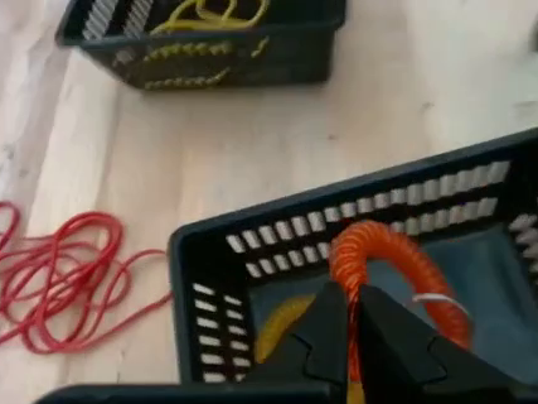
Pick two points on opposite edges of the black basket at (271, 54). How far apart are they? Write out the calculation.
Actual span ≈ 14.2 cm
Opposite edges: (61, 44), (331, 44)
Span in the image = 331 - 61 = 270 px
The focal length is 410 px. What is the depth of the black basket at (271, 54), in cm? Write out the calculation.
Distance from the camera = focal length * actual span / span in the image = 410 * 14.2 / 270 = 21.6 cm
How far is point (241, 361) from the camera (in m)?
0.17
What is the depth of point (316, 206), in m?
0.16
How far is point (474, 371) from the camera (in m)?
0.06
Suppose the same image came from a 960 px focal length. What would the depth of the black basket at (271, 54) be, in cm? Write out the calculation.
Distance from the camera = focal length * actual span / span in the image = 960 * 14.2 / 270 = 50.5 cm
